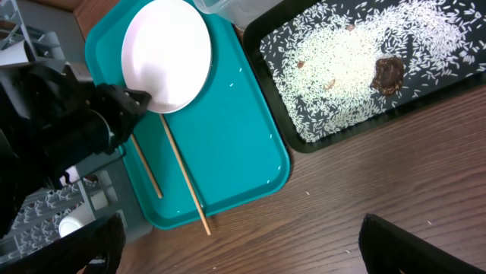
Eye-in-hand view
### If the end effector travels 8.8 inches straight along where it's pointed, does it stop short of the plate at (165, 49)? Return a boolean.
True

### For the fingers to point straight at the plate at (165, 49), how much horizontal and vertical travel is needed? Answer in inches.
left by 5.2, then up by 1.2

